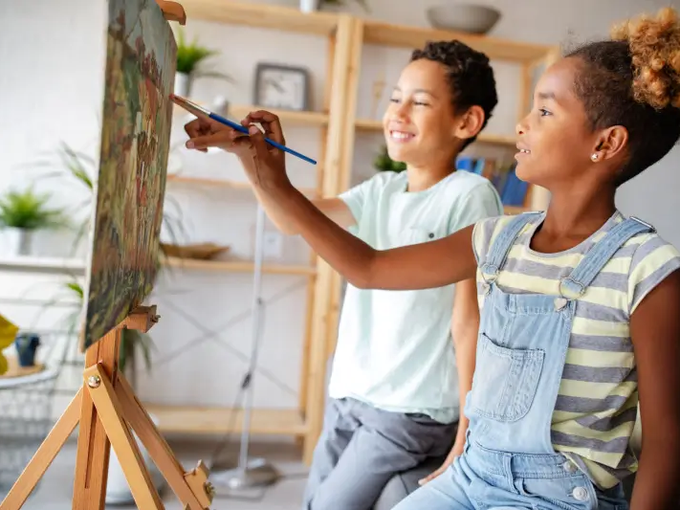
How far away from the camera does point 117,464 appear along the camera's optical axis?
2.48 metres

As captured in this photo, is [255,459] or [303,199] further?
[255,459]

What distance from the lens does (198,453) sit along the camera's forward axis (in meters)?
3.14

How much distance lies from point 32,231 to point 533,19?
8.30 ft

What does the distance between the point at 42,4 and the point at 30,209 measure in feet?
3.00

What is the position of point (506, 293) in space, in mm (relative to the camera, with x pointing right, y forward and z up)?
(268, 1145, -62)

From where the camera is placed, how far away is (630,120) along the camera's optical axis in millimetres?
1106

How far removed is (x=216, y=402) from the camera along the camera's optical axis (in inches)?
130

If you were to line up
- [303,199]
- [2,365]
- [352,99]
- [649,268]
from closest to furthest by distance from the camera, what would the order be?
[649,268]
[303,199]
[2,365]
[352,99]

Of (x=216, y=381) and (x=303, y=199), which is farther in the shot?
(x=216, y=381)

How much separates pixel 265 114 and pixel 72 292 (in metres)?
2.03

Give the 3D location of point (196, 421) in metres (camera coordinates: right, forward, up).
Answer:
(-0.61, 3.00, -0.70)

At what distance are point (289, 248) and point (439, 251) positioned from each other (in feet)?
6.83

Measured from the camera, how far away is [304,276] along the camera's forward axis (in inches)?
132

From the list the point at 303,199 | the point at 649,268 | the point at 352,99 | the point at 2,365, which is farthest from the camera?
the point at 352,99

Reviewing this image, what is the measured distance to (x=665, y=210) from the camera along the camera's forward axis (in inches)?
144

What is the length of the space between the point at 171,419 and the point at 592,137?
7.69 ft

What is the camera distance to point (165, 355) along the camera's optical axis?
3247 mm

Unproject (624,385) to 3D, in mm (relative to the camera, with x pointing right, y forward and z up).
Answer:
(421, 1055, -193)

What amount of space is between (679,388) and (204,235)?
8.25 ft

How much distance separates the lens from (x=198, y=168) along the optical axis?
3.24 meters

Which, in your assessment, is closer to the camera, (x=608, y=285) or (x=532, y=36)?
(x=608, y=285)

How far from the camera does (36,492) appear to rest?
8.49 ft
